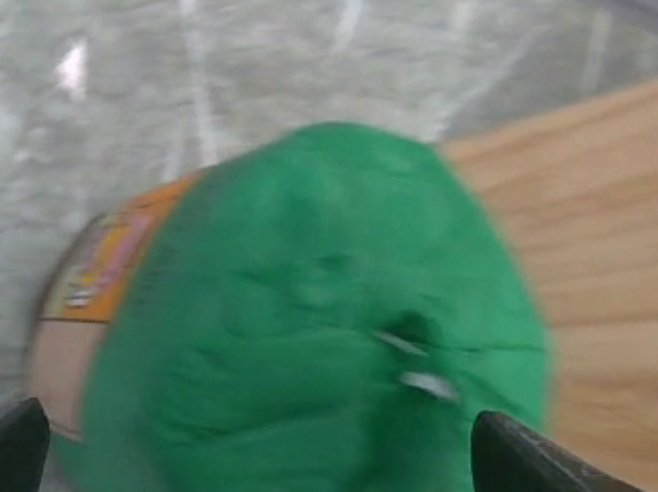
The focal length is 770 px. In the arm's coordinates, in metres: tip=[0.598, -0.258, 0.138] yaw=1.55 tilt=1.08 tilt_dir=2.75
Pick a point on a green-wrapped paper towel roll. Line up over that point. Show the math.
Green-wrapped paper towel roll: at (320, 300)
Spot straight below the gripper: (254, 425)
Gap right in the picture ≈ 0.008 m
Gap up in the picture ≈ 0.024 m
Picture right, in the arm's axes = (cos(yaw), sin(yaw)) = (cos(1.55), sin(1.55)) = (0.021, 1.000)
Picture up, in the arm's axes = (-sin(yaw), cos(yaw)) = (-1.000, 0.021)
Move = gap right * picture right + gap up * picture up = 0.008 * (0.021, 1.000) + 0.024 * (-1.000, 0.021) = (-0.024, 0.009) m
Goal = tip + move = (0.598, -0.258) + (-0.024, 0.009) = (0.574, -0.249) m
Length of the move = sqrt((-0.024)^2 + 0.009^2) = 0.026 m
Lined up to begin with (within 0.02 m)? 0.026 >= 0.02, so no
